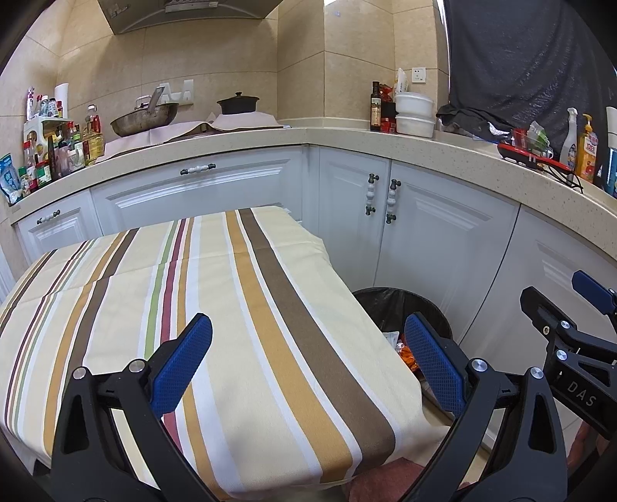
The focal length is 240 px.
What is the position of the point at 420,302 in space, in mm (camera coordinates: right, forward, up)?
(266, 517, -125)

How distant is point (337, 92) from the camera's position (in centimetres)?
86.1

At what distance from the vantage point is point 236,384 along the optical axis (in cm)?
17.6

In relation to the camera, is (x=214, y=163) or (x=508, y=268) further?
(x=214, y=163)

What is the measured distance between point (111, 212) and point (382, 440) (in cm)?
87.1

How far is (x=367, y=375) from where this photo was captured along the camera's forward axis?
186mm

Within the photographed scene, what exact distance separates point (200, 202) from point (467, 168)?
75.9 centimetres

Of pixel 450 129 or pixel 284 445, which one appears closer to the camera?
pixel 284 445

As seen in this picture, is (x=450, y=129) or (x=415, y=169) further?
(x=450, y=129)

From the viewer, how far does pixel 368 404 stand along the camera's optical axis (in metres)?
0.160

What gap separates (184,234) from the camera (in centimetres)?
43.1

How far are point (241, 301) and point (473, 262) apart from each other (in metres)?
0.459

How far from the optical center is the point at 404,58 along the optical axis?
2.775 feet

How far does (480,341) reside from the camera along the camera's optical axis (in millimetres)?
427

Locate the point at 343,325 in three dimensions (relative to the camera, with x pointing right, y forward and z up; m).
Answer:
(0.036, 0.240, -0.080)

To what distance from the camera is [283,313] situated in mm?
256

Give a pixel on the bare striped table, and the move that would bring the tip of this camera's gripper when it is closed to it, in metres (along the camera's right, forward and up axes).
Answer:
[231, 309], offset (-0.089, 0.128, -0.034)

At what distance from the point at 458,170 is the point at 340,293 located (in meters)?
0.334
